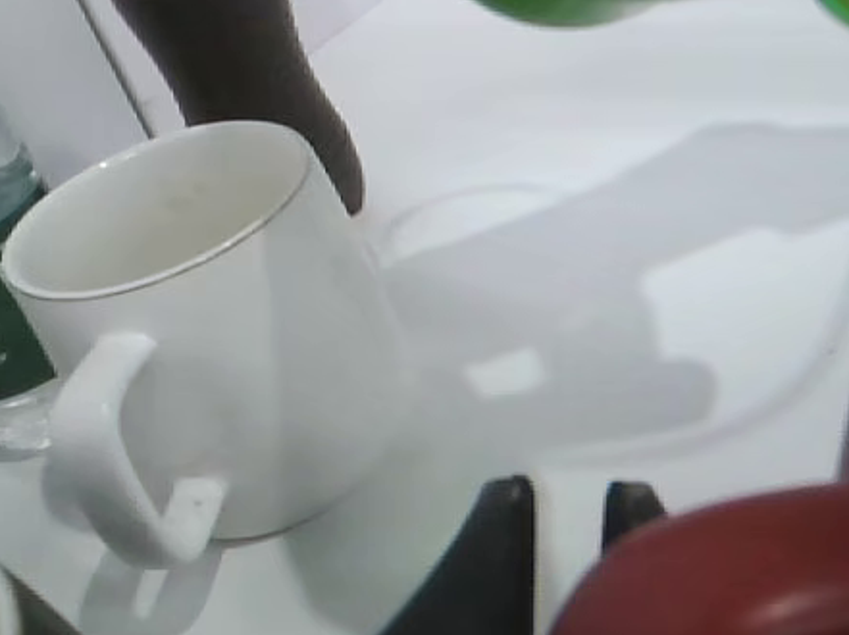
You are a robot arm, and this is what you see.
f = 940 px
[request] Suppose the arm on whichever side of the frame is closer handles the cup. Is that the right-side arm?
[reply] no
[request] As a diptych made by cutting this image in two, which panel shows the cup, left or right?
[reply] left
